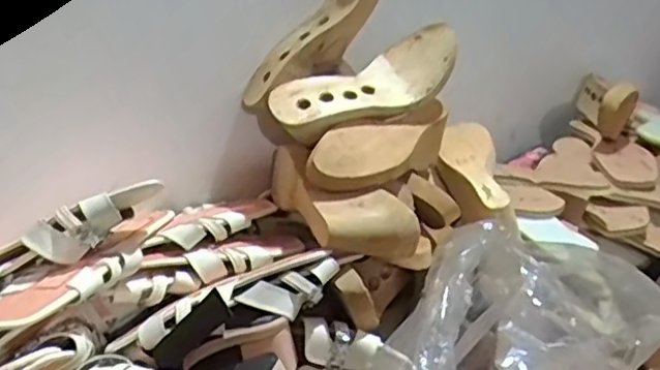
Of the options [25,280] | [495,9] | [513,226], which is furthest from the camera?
[495,9]

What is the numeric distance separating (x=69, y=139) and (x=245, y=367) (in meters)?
0.314

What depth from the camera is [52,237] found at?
61.3 centimetres

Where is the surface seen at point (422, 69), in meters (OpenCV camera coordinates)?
(0.109, -0.136, 0.800)

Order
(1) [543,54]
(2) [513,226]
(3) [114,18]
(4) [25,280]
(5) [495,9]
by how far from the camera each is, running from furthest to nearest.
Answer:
(5) [495,9], (1) [543,54], (2) [513,226], (3) [114,18], (4) [25,280]

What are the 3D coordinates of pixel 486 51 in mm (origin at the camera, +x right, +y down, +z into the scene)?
(253, -216, 1092)

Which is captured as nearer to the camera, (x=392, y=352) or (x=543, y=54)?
(x=392, y=352)

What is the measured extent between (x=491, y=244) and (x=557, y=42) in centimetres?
36.6

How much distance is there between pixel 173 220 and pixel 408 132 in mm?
283

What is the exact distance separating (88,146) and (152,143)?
0.067 metres

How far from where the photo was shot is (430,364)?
593 mm

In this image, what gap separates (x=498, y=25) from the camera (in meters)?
1.094

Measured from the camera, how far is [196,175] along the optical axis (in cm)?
79.6

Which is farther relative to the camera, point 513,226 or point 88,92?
point 513,226

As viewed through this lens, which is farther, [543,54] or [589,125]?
[589,125]

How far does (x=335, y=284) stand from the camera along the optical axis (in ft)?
2.229

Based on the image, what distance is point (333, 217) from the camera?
68.2 centimetres

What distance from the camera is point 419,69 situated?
2.633 ft

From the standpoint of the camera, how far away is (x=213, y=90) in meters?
0.767

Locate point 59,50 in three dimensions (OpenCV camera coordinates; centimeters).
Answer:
(-26.9, -13.4, 67.3)

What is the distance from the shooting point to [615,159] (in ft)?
3.187

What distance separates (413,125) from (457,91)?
0.428 meters

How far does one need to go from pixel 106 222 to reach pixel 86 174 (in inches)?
4.99
